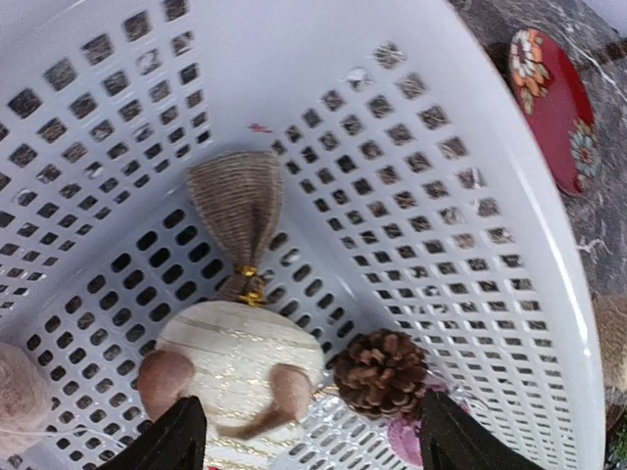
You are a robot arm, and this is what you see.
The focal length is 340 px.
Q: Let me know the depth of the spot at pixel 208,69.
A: The spot at pixel 208,69 sits 0.093 metres from the camera.
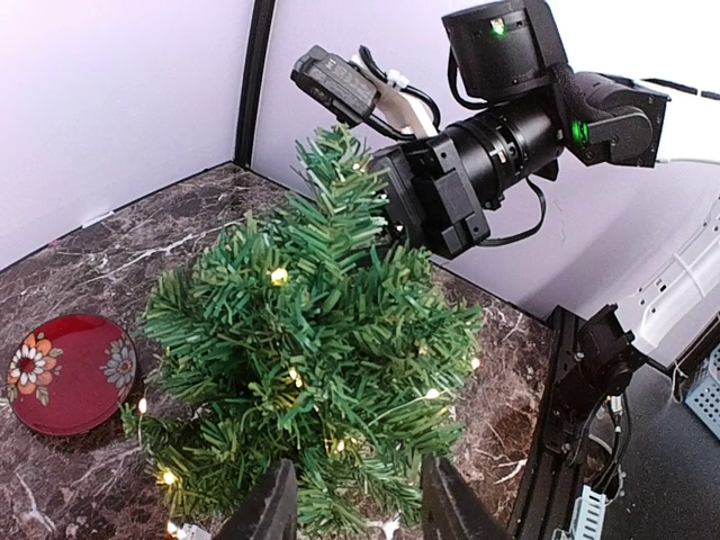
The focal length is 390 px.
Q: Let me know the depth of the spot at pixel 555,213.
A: The spot at pixel 555,213 sits 0.565 metres from the camera.
